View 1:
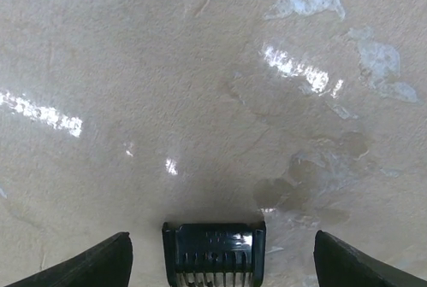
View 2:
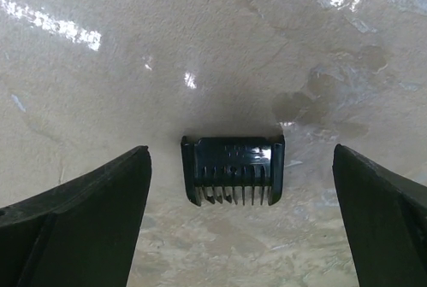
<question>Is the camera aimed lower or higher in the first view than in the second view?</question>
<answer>Higher.</answer>
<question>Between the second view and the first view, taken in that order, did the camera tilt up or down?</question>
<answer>Up.</answer>
